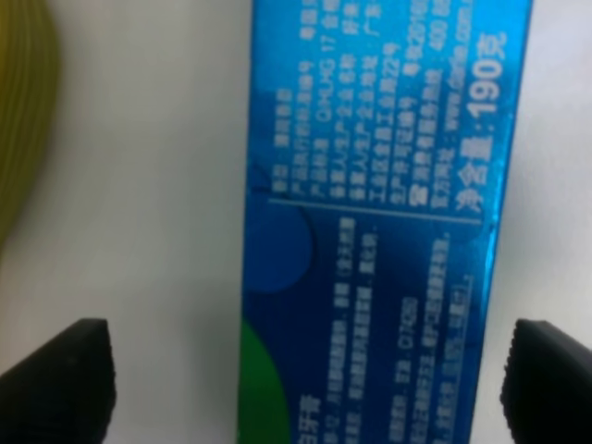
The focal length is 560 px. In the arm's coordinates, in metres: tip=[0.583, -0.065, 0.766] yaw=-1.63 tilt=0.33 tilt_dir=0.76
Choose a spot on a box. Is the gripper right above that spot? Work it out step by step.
Box: pixel (370, 232)
Where the gripper would land: (315, 368)
Error right in the picture ≈ 0.014 m
Error up in the picture ≈ 0.035 m
Picture right, in the arm's axes = (cos(yaw), sin(yaw)) = (cos(-1.63), sin(-1.63)) = (-0.059, -0.998)
Picture up, in the arm's axes = (-sin(yaw), cos(yaw)) = (0.998, -0.059)
Move = error right * picture right + error up * picture up = 0.014 * (-0.059, -0.998) + 0.035 * (0.998, -0.059) = (0.034, -0.016) m
Target = tip + move = (0.583, -0.065) + (0.034, -0.016) = (0.617, -0.081) m
Distance to move = sqrt(0.034^2 + (-0.016)^2) = 0.038 m
Lined up (within 0.02 m)? 0.038 >= 0.02, so no
